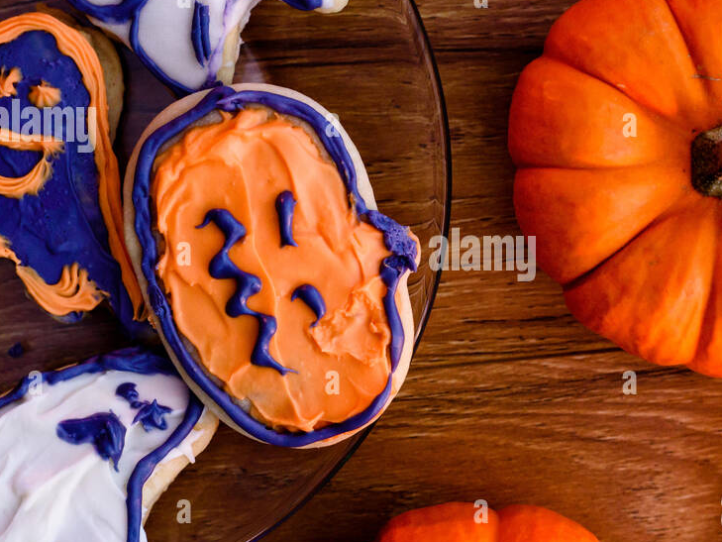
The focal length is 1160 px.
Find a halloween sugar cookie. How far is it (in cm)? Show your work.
Location: (270, 265)
Edge pixels: (198, 95), (345, 437)
Size in pixels = √((345 − 198)² + (437 − 95)²) = 372 px
Physical size ≈ 7.1 cm
Distance = focal length × physical size ÷ size in pixels = 1160 × 7.1 ÷ 372 = 22.1 cm
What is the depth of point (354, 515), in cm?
24.9
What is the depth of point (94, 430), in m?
0.222
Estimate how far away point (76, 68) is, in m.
0.224
